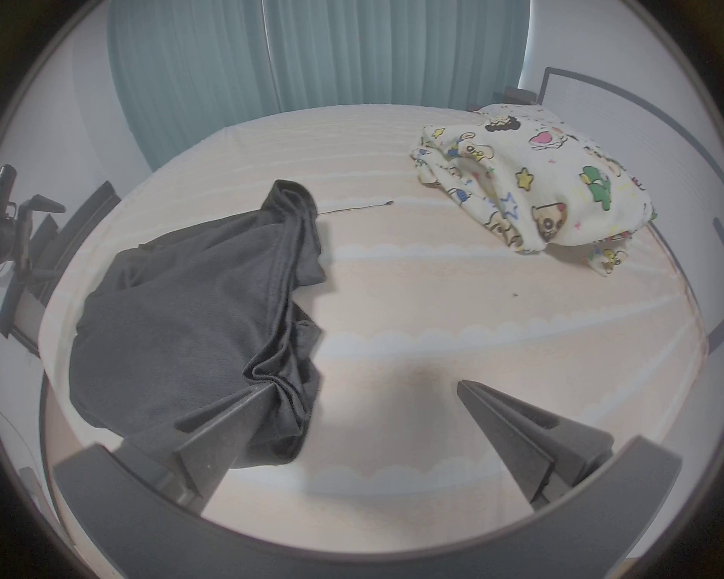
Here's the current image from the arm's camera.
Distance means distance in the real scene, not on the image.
Now find how far pixel (349,111) is from pixel (382,417). Tell me briefly.
Best guess: 97.1 cm.
Report the depth value at pixel (382,417). Tell me briefly.
About 9.2 cm from the camera.
How big is the depth gap between pixel (261,167) and pixel (364,210)? Tell me briefly.
I'd say 9.3 cm.
